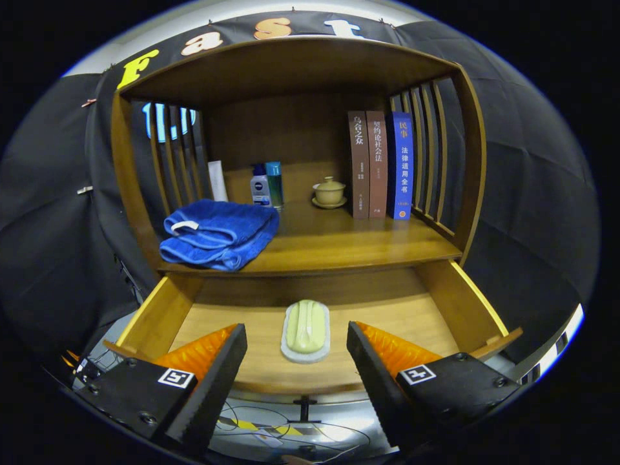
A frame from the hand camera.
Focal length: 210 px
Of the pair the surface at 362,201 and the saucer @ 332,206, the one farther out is the saucer @ 332,206.
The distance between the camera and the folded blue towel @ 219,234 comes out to 0.31 metres.
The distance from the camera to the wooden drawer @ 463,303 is 0.25 metres.
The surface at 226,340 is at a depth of 0.11 metres.
